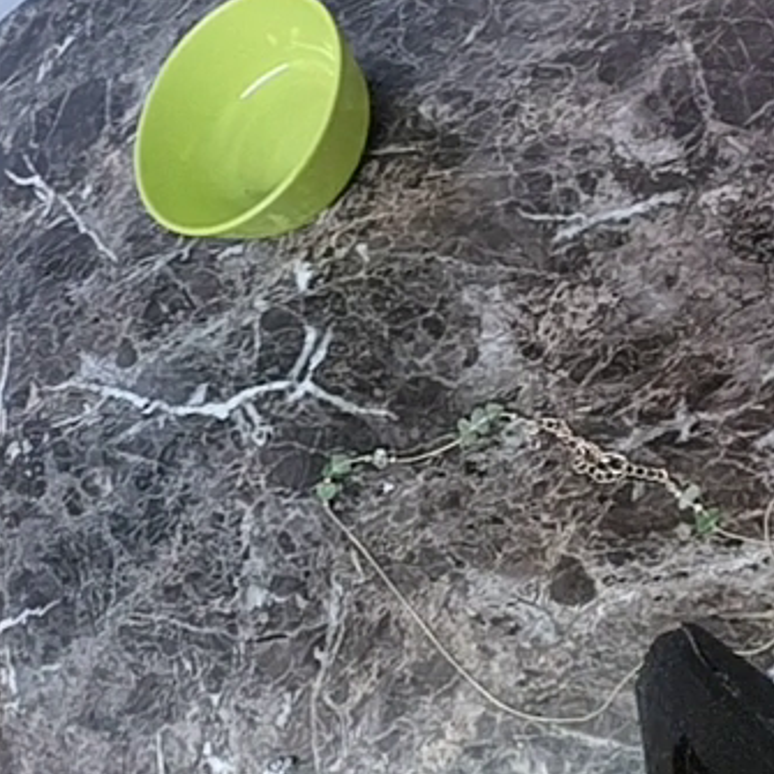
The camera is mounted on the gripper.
the bowl at (255, 118) ahead of fingertips along the approach axis: 0.298 m.
the bowl at (255, 118) left-right relation to gripper: Left.
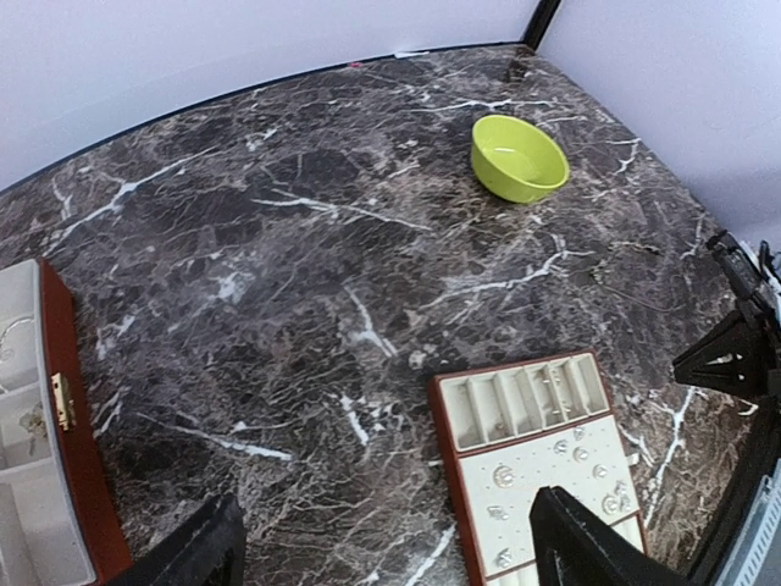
the bowl at (519, 161) ahead of fingertips along the approach axis: 0.417 m.
the bowl at (519, 161) left-right relation to gripper: Right.
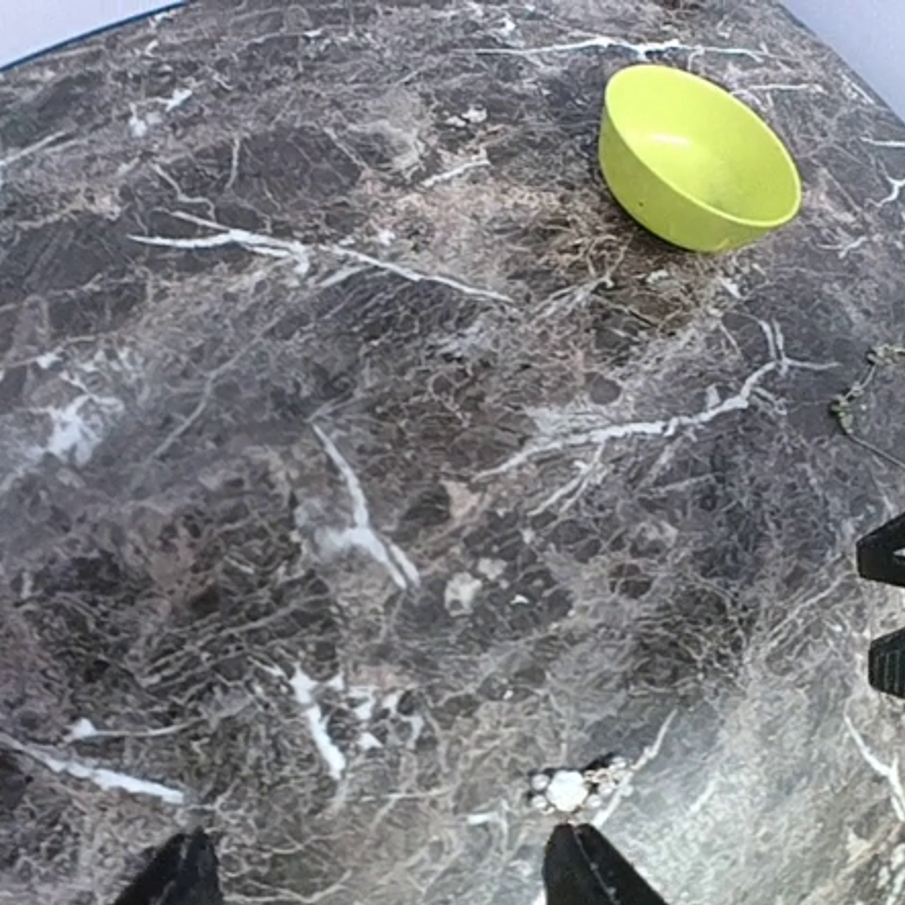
the bowl at (697, 168) ahead of fingertips along the approach axis: 0.317 m.
the bowl at (697, 168) left-right relation to gripper: Right.
